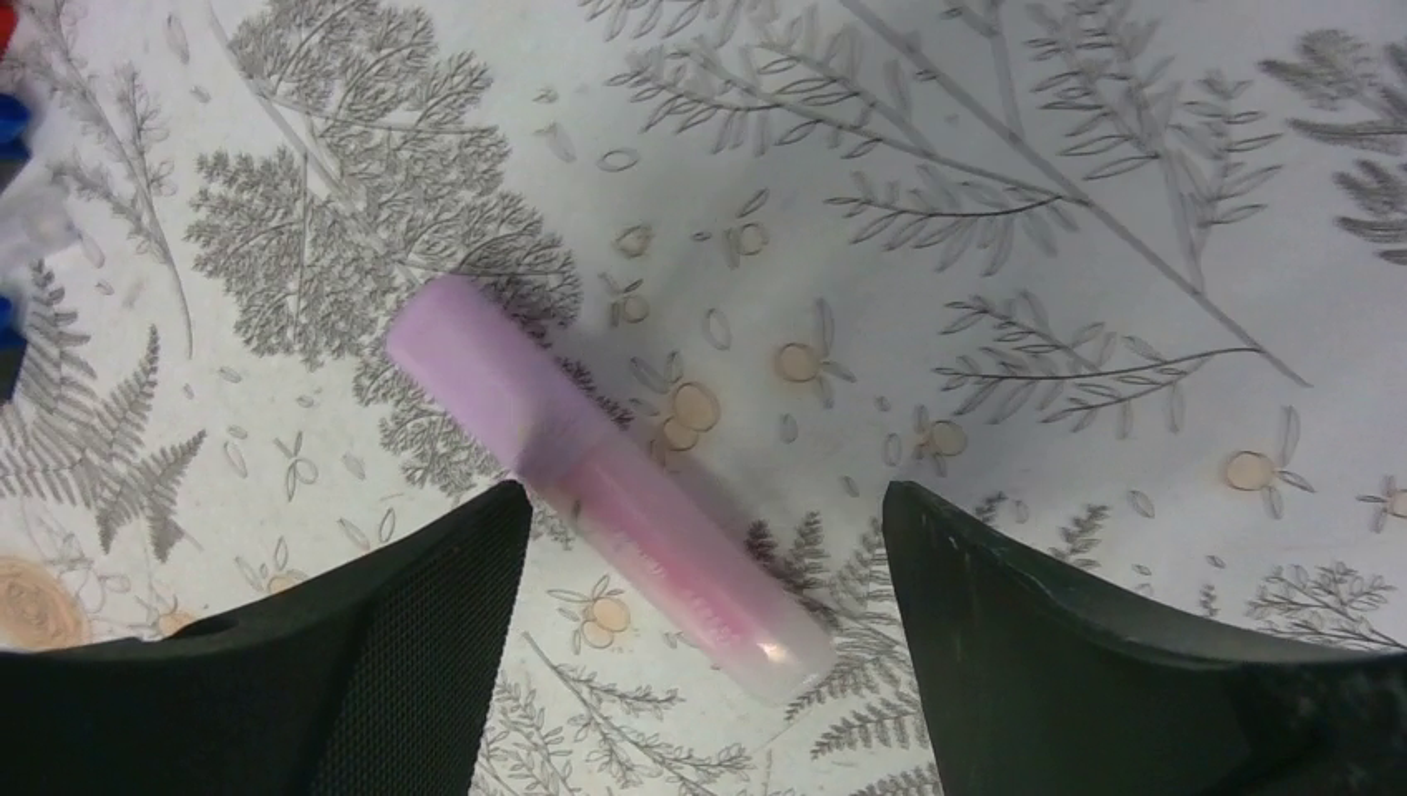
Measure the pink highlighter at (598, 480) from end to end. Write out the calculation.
Physical span ≈ 12.0 cm
Opposite edges: (410, 300), (812, 686)
Apparent span = √((812 - 410)² + (686 - 300)²) = 557 px
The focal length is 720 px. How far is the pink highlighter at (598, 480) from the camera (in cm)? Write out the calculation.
Depth = focal length · physical span / apparent span = 720 · 12.0 / 557 = 15.5 cm
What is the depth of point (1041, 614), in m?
0.079
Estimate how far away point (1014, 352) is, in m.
0.137
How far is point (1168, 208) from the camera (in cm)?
12.4
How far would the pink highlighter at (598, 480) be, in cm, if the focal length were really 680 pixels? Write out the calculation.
Depth = focal length · physical span / apparent span = 680 · 12.0 / 557 = 14.6 cm
